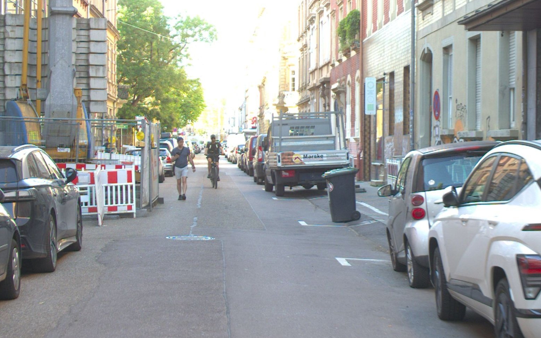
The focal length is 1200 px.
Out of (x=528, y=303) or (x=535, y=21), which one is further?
(x=535, y=21)

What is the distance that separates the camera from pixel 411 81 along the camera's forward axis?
36642mm

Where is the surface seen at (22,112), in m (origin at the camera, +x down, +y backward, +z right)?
(-1.29, -27.37, -5.62)

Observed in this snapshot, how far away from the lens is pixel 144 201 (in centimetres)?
2448

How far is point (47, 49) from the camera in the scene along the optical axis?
95.2 ft

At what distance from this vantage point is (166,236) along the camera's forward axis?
61.6ft

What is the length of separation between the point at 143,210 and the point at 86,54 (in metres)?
5.64

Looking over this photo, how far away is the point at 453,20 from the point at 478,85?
3.25 meters

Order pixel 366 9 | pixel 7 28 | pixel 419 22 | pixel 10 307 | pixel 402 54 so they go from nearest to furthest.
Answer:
pixel 10 307
pixel 7 28
pixel 419 22
pixel 402 54
pixel 366 9

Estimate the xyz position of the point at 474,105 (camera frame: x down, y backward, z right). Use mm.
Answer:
(-1418, -27081, 4604)

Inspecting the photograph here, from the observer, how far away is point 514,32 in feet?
77.8

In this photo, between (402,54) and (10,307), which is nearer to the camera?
(10,307)

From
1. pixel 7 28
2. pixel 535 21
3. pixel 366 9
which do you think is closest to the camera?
pixel 535 21

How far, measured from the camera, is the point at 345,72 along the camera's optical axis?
5681cm

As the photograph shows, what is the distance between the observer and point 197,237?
18.7m

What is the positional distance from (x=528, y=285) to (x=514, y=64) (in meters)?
16.7

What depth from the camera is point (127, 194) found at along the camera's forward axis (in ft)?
81.4

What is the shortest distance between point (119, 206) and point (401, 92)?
1608 cm

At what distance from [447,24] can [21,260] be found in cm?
2072

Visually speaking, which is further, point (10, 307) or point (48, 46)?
point (48, 46)

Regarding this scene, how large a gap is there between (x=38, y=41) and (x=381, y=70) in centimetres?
1856

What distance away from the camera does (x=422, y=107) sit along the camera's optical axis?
3350cm

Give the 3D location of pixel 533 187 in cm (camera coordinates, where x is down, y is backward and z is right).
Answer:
(12, -812, 177)
